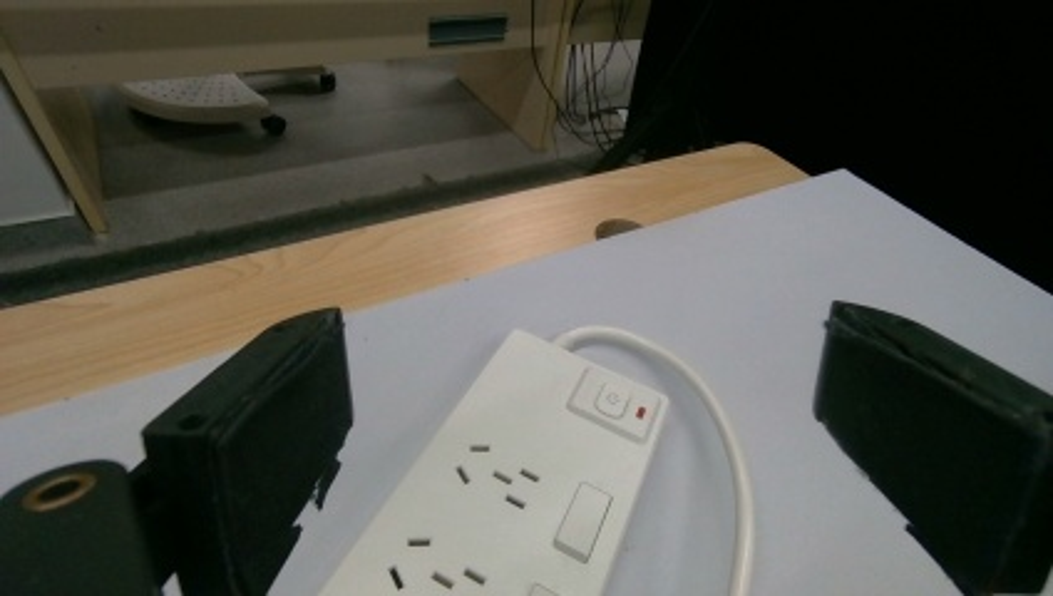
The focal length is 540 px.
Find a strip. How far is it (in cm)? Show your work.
Location: (522, 495)
Edges: (416, 460), (617, 552)
Span in pixels = √((617 − 416)² + (552 − 460)²) = 221 px
Physical span ≈ 8.5 cm
Depth = focal length × physical span ÷ span in pixels = 540 × 8.5 ÷ 221 = 20.8 cm
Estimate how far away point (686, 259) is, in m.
0.38
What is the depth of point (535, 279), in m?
0.34
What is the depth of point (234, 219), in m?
1.32
